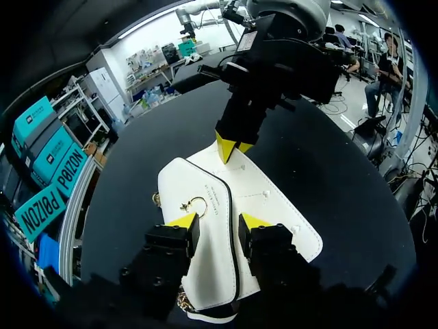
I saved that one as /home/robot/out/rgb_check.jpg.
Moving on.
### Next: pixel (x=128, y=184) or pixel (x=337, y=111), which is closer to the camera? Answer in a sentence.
Pixel (x=128, y=184) is closest.

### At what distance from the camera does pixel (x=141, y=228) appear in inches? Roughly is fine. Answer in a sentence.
It's about 9 inches away.

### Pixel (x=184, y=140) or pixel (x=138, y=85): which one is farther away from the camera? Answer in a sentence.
Pixel (x=138, y=85), it's more distant.

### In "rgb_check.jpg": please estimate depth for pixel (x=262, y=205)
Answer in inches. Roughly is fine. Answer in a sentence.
The camera is 6 inches from pixel (x=262, y=205).

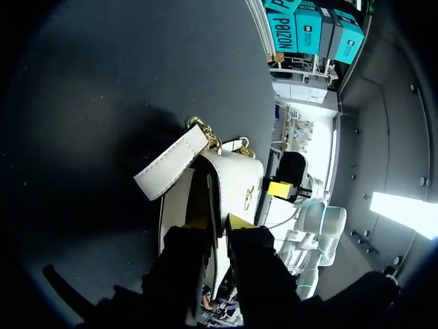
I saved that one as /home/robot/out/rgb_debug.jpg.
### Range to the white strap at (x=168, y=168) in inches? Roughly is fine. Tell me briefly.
Maybe 3 inches.

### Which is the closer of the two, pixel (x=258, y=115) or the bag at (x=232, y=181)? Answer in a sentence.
The bag at (x=232, y=181) is closer.

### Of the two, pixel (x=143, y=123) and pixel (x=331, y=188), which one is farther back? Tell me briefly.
Pixel (x=331, y=188), by depth.

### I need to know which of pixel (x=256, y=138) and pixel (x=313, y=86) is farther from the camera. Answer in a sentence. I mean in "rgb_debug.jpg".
Pixel (x=313, y=86) is further.

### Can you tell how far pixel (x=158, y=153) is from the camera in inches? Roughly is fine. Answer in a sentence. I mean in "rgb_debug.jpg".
It's about 4 inches away.

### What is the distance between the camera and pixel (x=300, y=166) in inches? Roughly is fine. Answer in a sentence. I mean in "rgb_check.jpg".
Its depth is about 8 inches.

